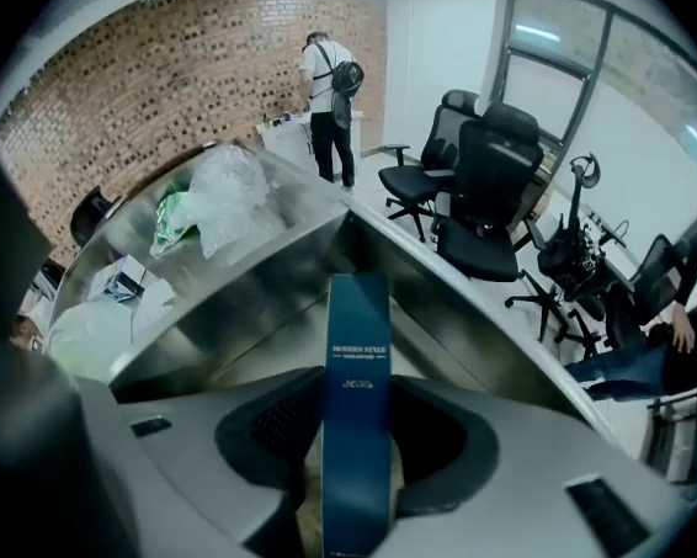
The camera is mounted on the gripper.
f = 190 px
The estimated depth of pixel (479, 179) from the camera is 854mm.
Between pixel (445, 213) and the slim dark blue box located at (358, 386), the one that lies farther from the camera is pixel (445, 213).
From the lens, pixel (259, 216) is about 226mm away.
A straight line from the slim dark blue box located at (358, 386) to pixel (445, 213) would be 925mm long.
